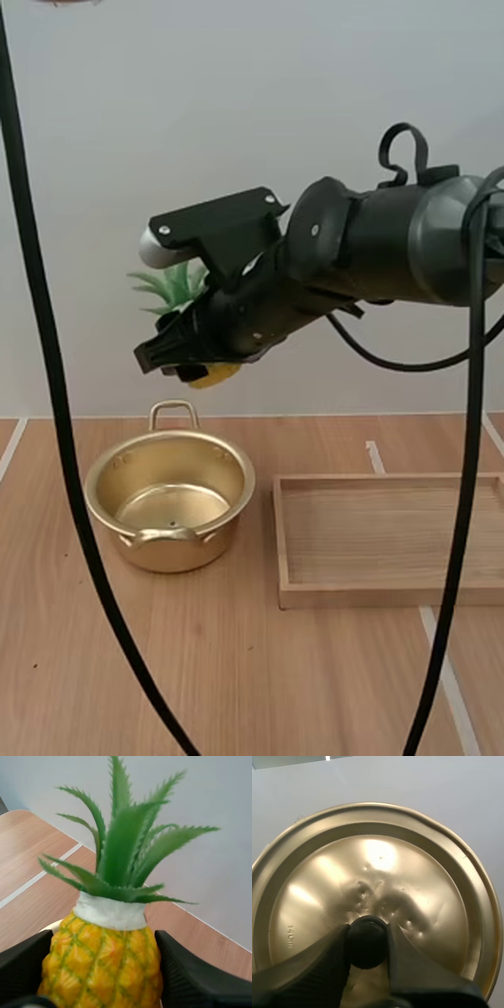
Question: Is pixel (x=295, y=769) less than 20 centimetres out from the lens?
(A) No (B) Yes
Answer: A

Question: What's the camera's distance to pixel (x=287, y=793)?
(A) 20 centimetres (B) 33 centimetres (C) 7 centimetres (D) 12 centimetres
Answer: B

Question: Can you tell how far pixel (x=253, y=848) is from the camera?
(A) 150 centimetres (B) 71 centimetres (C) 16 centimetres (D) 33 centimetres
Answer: D

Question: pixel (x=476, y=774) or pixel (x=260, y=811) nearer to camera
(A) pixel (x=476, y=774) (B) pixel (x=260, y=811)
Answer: B

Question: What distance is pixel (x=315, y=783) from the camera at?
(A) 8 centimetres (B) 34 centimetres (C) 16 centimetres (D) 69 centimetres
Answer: B

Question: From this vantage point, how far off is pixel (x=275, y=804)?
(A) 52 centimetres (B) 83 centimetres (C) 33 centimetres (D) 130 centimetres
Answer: C

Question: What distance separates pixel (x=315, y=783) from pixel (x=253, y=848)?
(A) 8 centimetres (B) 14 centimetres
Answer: B

